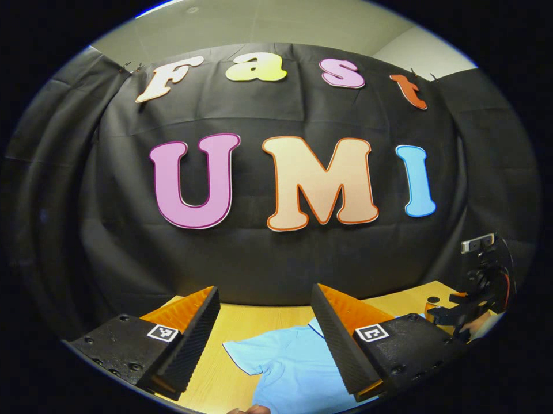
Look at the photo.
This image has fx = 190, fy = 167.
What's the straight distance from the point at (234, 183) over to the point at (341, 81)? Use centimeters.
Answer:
63.4
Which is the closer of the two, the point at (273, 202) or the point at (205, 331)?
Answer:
point at (205, 331)
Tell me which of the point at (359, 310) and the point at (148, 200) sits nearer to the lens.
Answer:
point at (359, 310)
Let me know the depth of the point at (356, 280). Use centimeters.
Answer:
50.2
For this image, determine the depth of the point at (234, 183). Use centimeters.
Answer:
50.1
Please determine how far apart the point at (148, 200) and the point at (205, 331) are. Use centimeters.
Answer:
57.2
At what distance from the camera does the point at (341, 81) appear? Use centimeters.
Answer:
54.1
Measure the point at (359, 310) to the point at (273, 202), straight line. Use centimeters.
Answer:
42.1
